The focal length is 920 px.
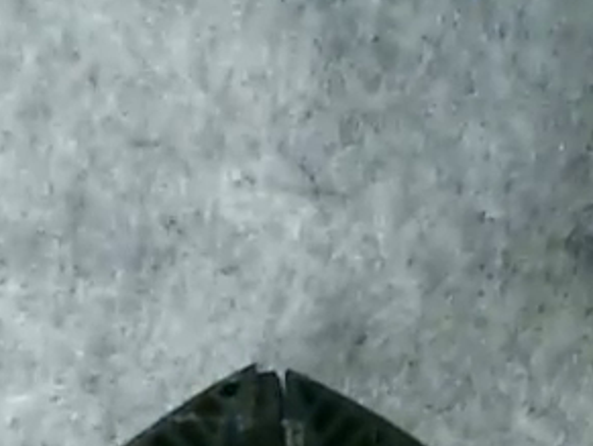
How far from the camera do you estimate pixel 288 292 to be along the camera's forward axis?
139 millimetres

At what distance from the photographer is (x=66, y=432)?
136 mm

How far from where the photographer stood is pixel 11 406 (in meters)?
0.136

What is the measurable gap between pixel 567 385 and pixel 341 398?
40 millimetres

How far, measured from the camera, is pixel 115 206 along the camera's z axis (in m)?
0.139

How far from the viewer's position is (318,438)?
0.385ft

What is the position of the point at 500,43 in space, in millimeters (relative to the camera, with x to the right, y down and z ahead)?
(32, -28, 144)

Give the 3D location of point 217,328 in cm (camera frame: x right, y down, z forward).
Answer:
(-1.2, 1.6, 13.8)

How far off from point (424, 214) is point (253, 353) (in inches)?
1.32

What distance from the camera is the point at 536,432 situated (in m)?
0.140

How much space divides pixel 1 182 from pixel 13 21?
0.93 inches

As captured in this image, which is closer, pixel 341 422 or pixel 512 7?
pixel 341 422

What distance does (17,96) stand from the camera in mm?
139

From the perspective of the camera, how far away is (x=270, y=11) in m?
0.142

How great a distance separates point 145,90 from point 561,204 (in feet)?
0.216

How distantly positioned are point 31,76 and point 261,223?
0.040 meters

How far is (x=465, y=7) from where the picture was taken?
0.144 m

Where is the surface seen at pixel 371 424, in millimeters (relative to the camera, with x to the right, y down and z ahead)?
(10, 26, 119)

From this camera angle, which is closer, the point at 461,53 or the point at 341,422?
the point at 341,422
